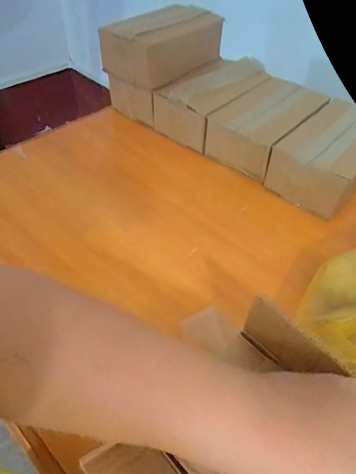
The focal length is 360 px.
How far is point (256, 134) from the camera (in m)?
0.579
